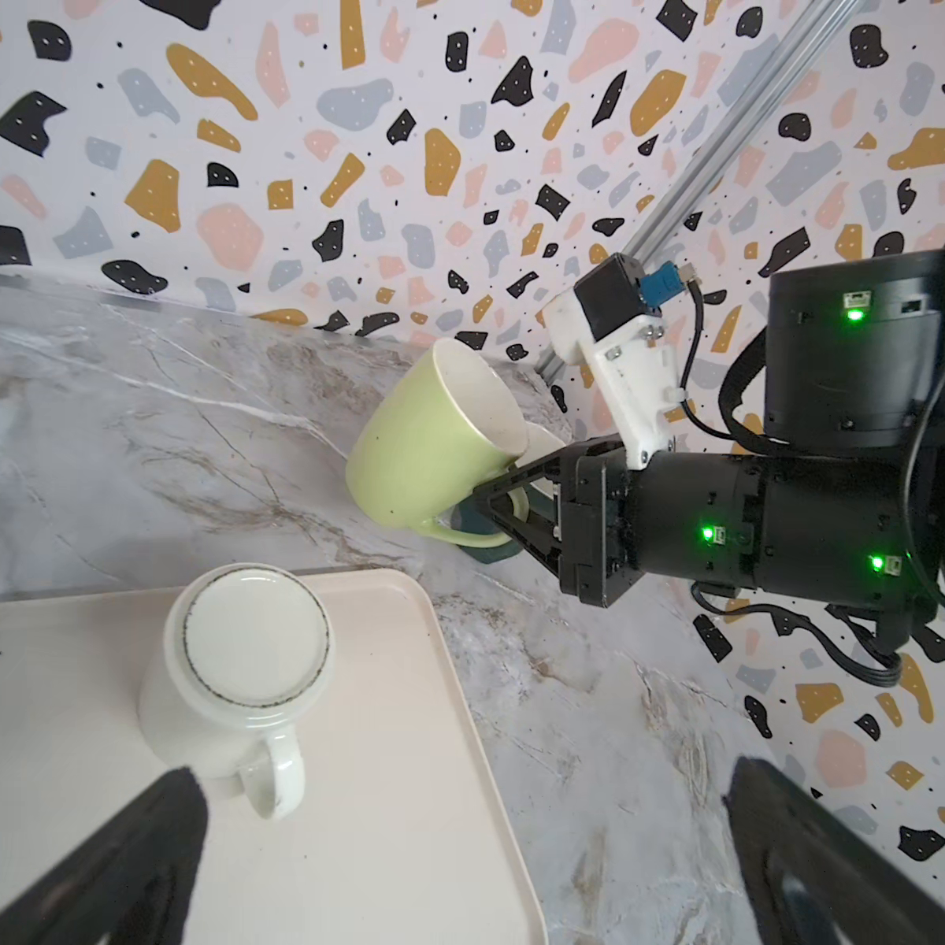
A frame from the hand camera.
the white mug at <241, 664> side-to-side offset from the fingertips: Left: 0.11m
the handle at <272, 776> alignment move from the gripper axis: Left: 0.10m, then down: 0.14m
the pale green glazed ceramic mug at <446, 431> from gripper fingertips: 0.21m
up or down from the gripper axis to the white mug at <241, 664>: Down
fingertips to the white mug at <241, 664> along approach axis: 0.13m
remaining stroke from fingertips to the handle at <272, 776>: 0.11m
